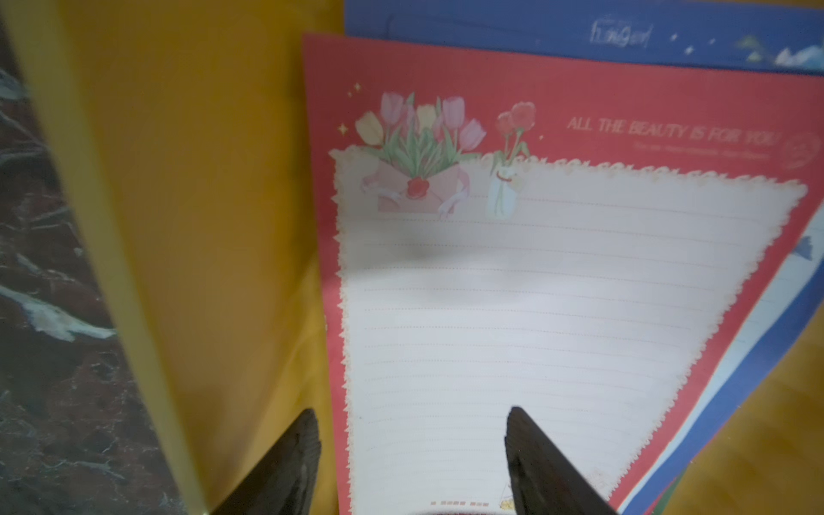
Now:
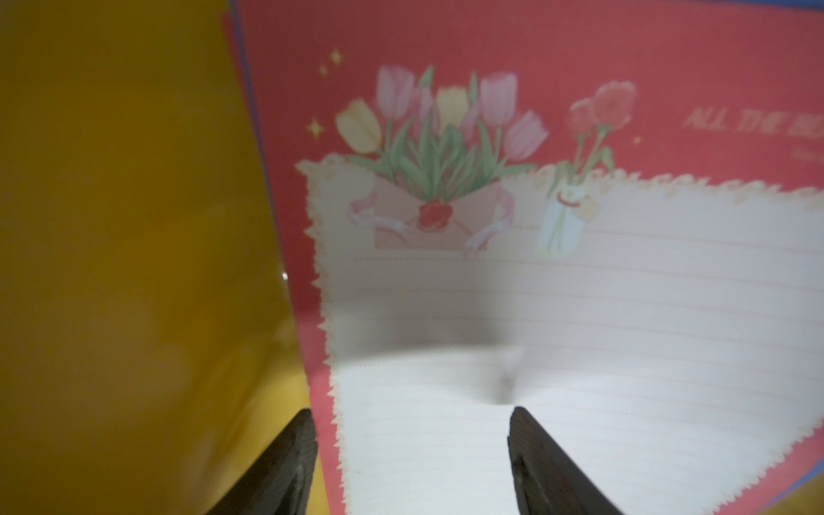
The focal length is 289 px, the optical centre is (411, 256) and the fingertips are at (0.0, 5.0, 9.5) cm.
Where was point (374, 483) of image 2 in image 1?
[374, 430]
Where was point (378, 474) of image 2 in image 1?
[377, 420]
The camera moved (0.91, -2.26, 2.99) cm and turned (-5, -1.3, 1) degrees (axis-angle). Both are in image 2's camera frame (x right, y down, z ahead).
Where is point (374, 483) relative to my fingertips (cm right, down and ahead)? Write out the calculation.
Match in image 1: (374, 430)
Lens distortion: small
Corrected for the turn = (374, 430) rotated by (5, 1.3, -1) degrees = (385, 397)
Parallax in y = 397 − 483 = -86 px
Pixels from centre = 397 − 256 = 141 px
Depth = (focal length × move down − pixels from centre × move ahead) / parallax = (289 × (-2.26) − 141 × 2.99) / (-86) = (-653.14 − 421.59) / (-86) = -1074.73 / (-86) = 12.5 cm
Right of the camera ≈ -1.6 cm
Down from the camera ≈ 9.2 cm
From the fingertips = (right, down, depth) − fingertips = (-1.6, 9.2, 12.5) − (0.0, 5.0, 9.5) = (-1.6, 4.2, 3.0) cm
Is that point where the fingertips would close? no
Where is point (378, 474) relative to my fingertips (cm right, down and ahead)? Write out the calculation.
Match in image 1: (377, 420)
Lens distortion: small
Corrected for the turn = (377, 420) rotated by (5, 1.3, -1) degrees = (387, 388)
Parallax in y = 388 − 474 = -86 px
Pixels from centre = 388 − 256 = 132 px
Depth = (focal length × move down − pixels from centre × move ahead) / parallax = (289 × (-2.26) − 132 × 2.99) / (-86) = (-653.14 − 394.68) / (-86) = -1047.82 / (-86) = 12.2 cm
Right of the camera ≈ -1.4 cm
Down from the camera ≈ 8.7 cm
From the fingertips = (right, down, depth) − fingertips = (-1.4, 8.7, 12.2) − (0.0, 5.0, 9.5) = (-1.4, 3.7, 2.7) cm
Is that point where the fingertips would close? no
